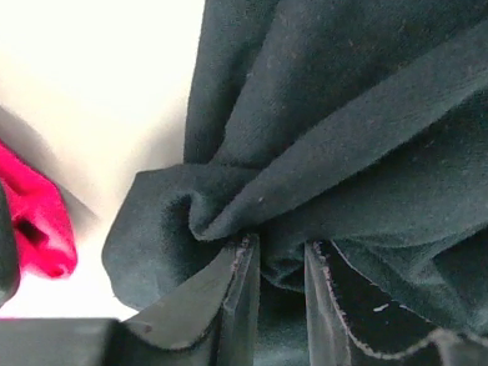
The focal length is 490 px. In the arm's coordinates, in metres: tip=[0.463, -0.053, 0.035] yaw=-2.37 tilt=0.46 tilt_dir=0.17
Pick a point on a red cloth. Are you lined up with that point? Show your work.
Red cloth: at (41, 224)
Going straight down, the gripper lands at: (280, 237)
Gap right in the image ≈ -0.098 m
Gap up in the image ≈ -0.020 m (measured in the arm's xy plane; from this camera angle, the point appears above the landing spot)
Image right, in the arm's axes = (cos(yaw), sin(yaw)) = (cos(-2.37), sin(-2.37)) = (-0.717, -0.697)
Image up, in the arm's axes = (-sin(yaw), cos(yaw)) = (0.697, -0.717)
Move = gap right × image right + gap up × image up = -0.098 × (-0.717, -0.697) + (-0.020) × (0.697, -0.717) = (0.056, 0.083) m
Target = tip + move = (0.463, -0.053) + (0.056, 0.083) = (0.519, 0.030) m
Distance to move = √(0.056² + 0.083²) = 0.100 m
Lined up (within 0.02 m)? 0.100 ≥ 0.02, so no
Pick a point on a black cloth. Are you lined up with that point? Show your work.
Black cloth: at (429, 91)
Going straight down, the gripper lands at: (280, 237)
Gap right in the image ≈ 0.035 m
Gap up in the image ≈ 0.050 m
Image right, in the arm's axes = (cos(yaw), sin(yaw)) = (cos(-2.37), sin(-2.37)) = (-0.717, -0.697)
Image up, in the arm's axes = (-sin(yaw), cos(yaw)) = (0.697, -0.717)
Move = gap right × image right + gap up × image up = 0.035 × (-0.717, -0.697) + 0.050 × (0.697, -0.717) = (0.010, -0.060) m
Target = tip + move = (0.463, -0.053) + (0.010, -0.060) = (0.473, -0.113) m
Distance to move = √(0.010² + (-0.060)²) = 0.061 m
Lined up (within 0.02 m)? 0.061 ≥ 0.02, so no
